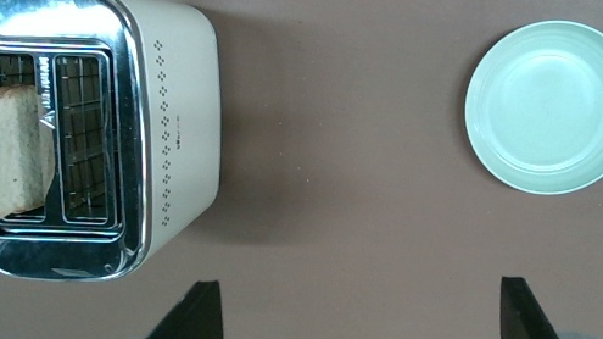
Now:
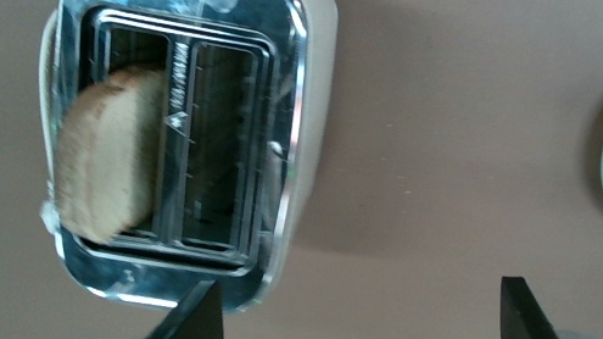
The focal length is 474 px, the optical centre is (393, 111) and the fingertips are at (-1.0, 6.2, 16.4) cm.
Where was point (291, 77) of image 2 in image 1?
[127, 70]
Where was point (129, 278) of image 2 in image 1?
[28, 255]
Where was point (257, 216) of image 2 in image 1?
[122, 189]
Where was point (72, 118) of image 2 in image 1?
out of view
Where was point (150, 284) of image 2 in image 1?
[46, 258]
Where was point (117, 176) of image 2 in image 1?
[6, 168]
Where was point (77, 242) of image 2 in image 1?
out of view
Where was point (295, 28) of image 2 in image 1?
[124, 33]
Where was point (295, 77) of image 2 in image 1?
[130, 70]
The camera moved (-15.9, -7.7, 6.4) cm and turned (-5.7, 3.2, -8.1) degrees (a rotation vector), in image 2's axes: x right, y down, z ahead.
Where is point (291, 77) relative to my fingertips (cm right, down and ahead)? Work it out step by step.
Same point in image 1: (127, 70)
Lens distortion: small
Without the rotation = (127, 70) rotated by (5.7, -3.2, 8.1) degrees = (98, -21)
Shift in x = 98 - 291 = -193 px
Pixels from centre = 98 - 393 = -295 px
Depth = (focal length · move right - pixels from centre · move ahead) / shift = (474 · (-15.9) - (-295) · 6.4) / (-193) = (-7536.6 - (-1888)) / (-193) = -5648.6 / (-193) = 29.3 cm
Right of the camera = (x - centre x) · depth / focal length = (291 - 393) · 29.3 / 474 = -6.3 cm
Down from the camera = (y - centre y) · depth / focal length = (77 - 111) · 29.3 / 474 = -2.1 cm
From the fingertips = (right, down, depth) - fingertips = (-6.3, -2.1, 29.3) - (-1.0, 6.2, 16.4) = (-5.3, -8.3, 12.9) cm
Between the fingers? no
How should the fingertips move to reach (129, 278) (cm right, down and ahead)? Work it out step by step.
Same point in image 1: (28, 255)
Lens distortion: small
Without the rotation = (28, 255) rotated by (5.7, -3.2, 8.1) degrees = (-22, 155)
Shift in x = -22 - 129 = -151 px
Pixels from centre = -22 - 393 = -415 px
Depth = (focal length · move right - pixels from centre · move ahead) / shift = (474 · (-15.9) - (-415) · 6.4) / (-151) = (-7536.6 - (-2656)) / (-151) = -4880.6 / (-151) = 32.3 cm
Right of the camera ≈ -18.2 cm
Down from the camera ≈ 11.5 cm
From the fingertips = (right, down, depth) - fingertips = (-18.2, 11.5, 32.3) - (-1.0, 6.2, 16.4) = (-17.2, 5.3, 15.9) cm
Between the fingers? no
